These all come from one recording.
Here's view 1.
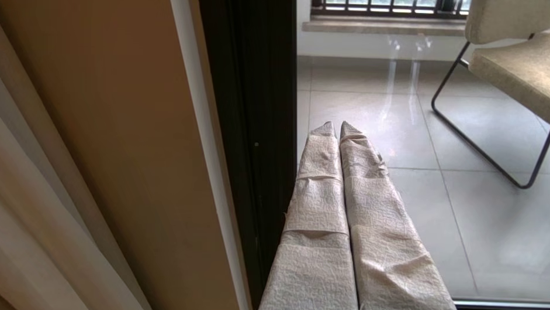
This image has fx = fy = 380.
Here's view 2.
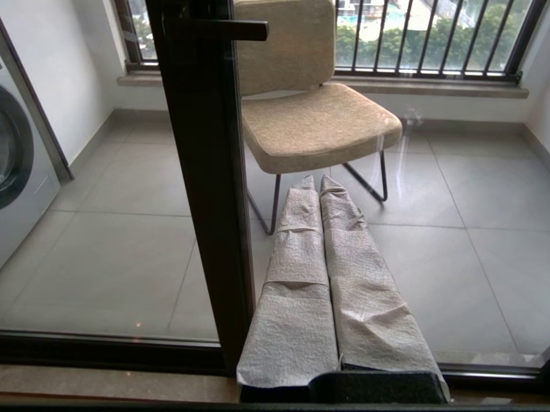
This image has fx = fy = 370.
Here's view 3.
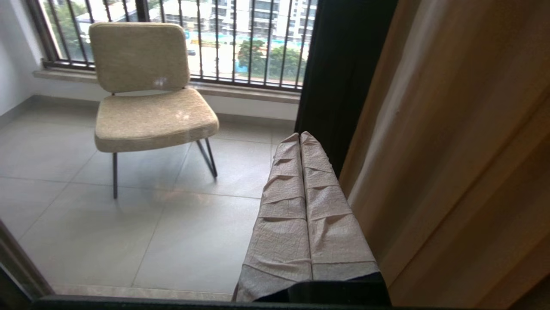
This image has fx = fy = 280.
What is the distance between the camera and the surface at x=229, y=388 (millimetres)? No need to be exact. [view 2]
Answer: 1115
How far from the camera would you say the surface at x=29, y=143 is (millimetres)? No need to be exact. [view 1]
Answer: 473
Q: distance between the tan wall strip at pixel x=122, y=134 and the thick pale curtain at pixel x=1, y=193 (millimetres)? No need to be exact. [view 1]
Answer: 148
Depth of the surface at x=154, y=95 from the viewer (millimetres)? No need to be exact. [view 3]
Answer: 1725
